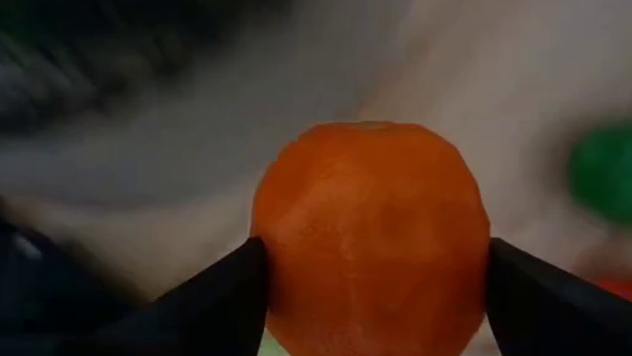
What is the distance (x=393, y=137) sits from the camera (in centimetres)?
10.1

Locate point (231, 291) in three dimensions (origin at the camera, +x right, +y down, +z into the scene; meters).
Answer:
(-0.016, 0.021, 0.076)

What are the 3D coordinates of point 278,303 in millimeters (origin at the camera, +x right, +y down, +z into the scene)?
(-9, 31, 100)

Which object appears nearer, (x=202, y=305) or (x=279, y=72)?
(x=202, y=305)

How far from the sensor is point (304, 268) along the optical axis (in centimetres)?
9.4

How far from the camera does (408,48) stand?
0.244m

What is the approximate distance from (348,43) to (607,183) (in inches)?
6.41

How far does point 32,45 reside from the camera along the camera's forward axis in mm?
245

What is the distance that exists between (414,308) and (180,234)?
0.216 m

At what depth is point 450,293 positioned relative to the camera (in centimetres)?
9.1

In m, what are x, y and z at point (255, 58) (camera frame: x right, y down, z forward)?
(-0.036, -0.071, 0.247)

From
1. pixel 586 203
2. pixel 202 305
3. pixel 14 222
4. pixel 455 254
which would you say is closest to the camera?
pixel 202 305

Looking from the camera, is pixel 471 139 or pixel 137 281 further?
pixel 137 281

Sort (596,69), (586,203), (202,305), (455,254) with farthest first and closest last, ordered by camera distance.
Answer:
(596,69), (586,203), (455,254), (202,305)

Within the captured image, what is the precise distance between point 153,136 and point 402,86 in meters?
0.157

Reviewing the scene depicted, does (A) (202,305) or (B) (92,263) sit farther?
(B) (92,263)

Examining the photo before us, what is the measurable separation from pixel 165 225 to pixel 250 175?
0.221 ft

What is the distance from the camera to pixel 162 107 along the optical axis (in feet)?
0.837

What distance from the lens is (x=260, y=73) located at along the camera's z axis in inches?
9.81

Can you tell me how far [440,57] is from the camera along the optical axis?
0.245 m

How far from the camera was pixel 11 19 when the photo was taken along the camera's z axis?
0.793 ft

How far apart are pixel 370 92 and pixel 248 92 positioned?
0.244 ft

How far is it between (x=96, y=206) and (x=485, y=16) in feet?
0.893
